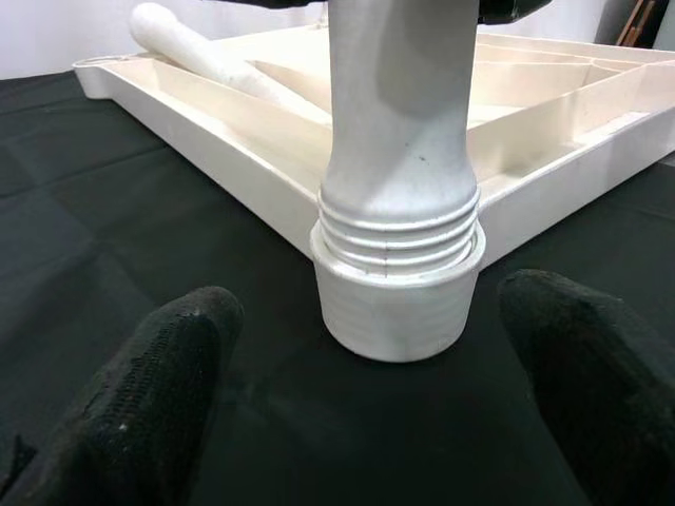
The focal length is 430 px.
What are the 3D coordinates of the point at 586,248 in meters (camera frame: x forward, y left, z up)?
(0.210, -0.122, 0.003)

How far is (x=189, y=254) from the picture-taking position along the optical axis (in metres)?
0.216

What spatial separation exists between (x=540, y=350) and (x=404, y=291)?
49mm

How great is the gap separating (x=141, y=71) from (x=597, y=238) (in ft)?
1.419

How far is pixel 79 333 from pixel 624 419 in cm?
18.7

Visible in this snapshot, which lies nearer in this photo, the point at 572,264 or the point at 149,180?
the point at 572,264

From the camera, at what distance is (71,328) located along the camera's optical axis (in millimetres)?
178

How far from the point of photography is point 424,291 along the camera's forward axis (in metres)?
0.128

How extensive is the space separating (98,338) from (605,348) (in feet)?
0.579

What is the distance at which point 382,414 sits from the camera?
0.138m

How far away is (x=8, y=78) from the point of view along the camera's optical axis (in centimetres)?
52.5

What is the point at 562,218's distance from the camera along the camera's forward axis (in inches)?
8.42

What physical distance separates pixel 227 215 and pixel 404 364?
139 mm

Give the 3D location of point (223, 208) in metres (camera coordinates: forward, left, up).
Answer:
(0.250, 0.069, 0.027)

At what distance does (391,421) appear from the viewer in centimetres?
13.7

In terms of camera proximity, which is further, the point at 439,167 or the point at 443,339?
the point at 443,339

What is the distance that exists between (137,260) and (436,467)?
0.170 m

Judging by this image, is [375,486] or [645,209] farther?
[645,209]

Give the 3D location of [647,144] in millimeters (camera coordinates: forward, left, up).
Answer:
(244, -178, 63)

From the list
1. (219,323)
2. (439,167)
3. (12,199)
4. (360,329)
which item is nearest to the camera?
(219,323)

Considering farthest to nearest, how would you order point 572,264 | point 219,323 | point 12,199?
point 12,199, point 572,264, point 219,323

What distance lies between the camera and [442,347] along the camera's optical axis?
0.498 ft

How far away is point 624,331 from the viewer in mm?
67
